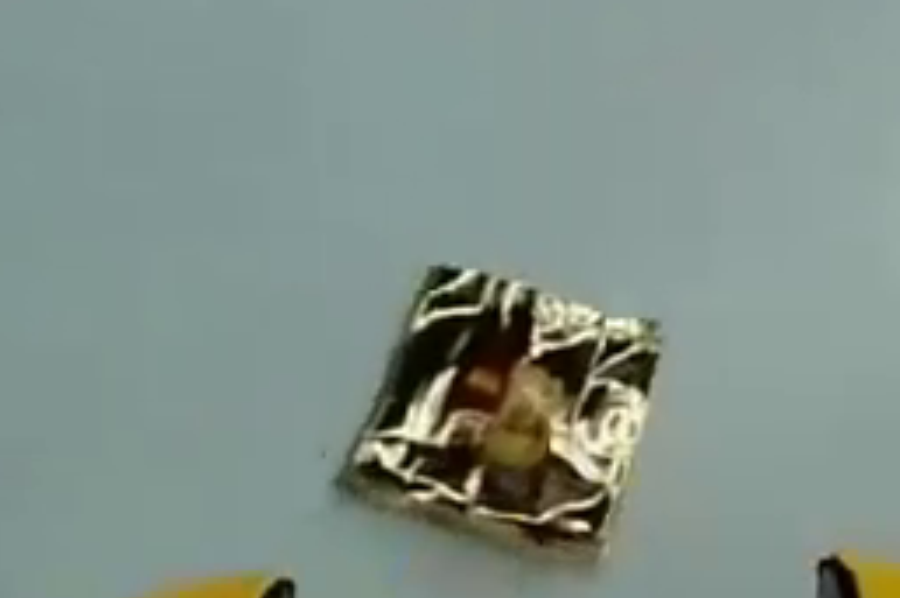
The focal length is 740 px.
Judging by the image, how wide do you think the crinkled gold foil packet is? Roughly 6.0 centimeters
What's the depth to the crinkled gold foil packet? Roughly 16.8 centimeters
